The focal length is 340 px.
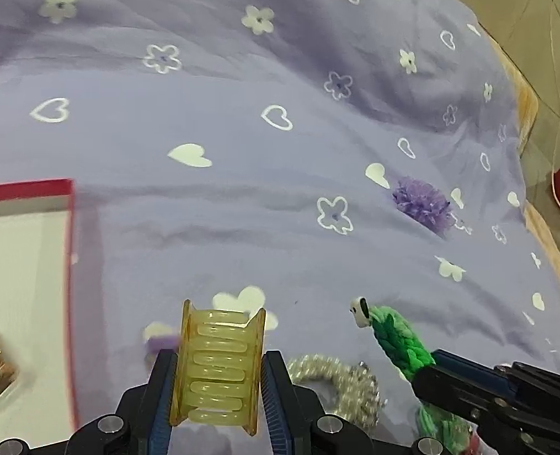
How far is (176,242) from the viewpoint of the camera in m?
0.23

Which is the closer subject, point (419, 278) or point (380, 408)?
point (380, 408)

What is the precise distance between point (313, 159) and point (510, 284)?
0.33 m

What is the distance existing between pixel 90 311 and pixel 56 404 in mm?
61

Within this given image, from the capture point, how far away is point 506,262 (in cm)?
51.8

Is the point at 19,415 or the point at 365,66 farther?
the point at 365,66

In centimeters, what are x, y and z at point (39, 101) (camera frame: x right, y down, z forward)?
(-21.8, -13.1, 25.0)

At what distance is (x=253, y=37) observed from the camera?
394 mm

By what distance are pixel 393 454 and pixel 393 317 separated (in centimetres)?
10.3

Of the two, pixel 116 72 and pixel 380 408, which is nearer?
pixel 380 408

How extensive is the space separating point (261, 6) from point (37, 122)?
0.31 m

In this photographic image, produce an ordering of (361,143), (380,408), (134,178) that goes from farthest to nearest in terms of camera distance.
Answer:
1. (361,143)
2. (134,178)
3. (380,408)

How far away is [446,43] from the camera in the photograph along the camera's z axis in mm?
508

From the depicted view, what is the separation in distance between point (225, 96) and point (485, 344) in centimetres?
38.6

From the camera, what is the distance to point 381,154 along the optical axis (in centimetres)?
45.3

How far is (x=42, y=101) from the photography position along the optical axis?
0.825 ft

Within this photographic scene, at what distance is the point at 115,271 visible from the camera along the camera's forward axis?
200 millimetres

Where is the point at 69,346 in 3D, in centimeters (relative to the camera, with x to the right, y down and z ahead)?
(-10.6, 5.8, 14.1)

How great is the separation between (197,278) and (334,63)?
37.0cm

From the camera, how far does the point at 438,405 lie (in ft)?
0.46

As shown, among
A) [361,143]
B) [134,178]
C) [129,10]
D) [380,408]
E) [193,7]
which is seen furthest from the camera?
[361,143]

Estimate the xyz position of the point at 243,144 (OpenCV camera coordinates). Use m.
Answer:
(-0.034, -0.083, 0.329)

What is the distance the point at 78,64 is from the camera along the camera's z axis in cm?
28.7
